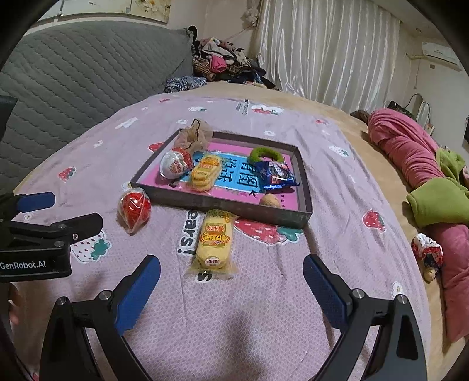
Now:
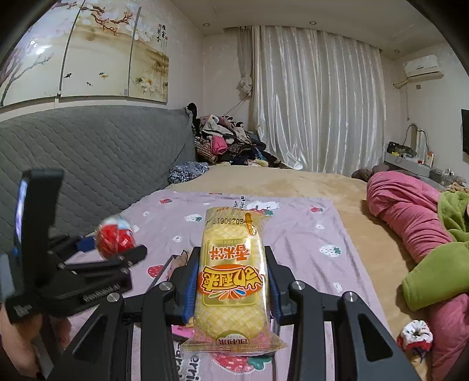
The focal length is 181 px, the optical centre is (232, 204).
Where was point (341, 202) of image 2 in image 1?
[343, 126]
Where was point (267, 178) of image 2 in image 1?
[268, 95]
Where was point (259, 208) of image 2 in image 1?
[265, 109]
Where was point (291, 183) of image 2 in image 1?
[292, 102]
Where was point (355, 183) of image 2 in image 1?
[354, 119]
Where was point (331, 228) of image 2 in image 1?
[336, 137]
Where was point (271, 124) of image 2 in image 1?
[273, 54]
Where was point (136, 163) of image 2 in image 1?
[134, 70]
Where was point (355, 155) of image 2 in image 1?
[355, 101]
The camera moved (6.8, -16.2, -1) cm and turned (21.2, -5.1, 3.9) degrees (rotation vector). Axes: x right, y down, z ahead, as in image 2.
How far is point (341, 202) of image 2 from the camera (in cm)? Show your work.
Same point in image 1: (343, 126)
Lens distortion: too large to triangulate
Depth by eye ≈ 85.0 cm
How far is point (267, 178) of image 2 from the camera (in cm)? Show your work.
Same point in image 1: (268, 95)
Lens distortion: too large to triangulate
Depth by eye ≈ 127.1 cm
